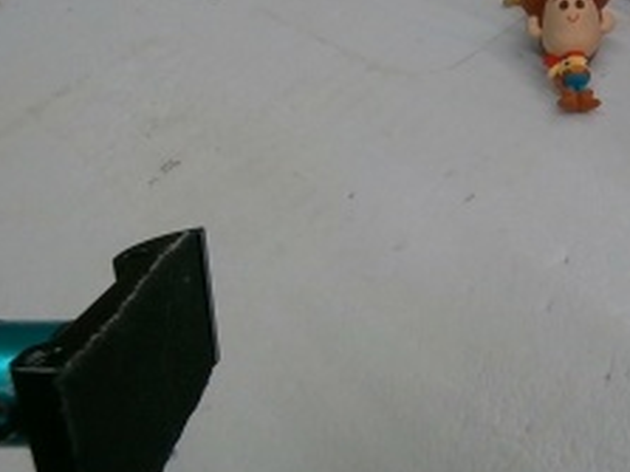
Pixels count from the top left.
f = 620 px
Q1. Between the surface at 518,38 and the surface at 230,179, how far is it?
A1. about 14.5 cm

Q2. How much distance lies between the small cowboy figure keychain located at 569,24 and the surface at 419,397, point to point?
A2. about 16.5 cm

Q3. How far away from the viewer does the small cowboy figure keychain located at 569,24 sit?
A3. about 23.8 cm

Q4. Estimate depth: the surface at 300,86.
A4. about 28.1 cm

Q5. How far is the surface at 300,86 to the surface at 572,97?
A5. about 11.9 cm

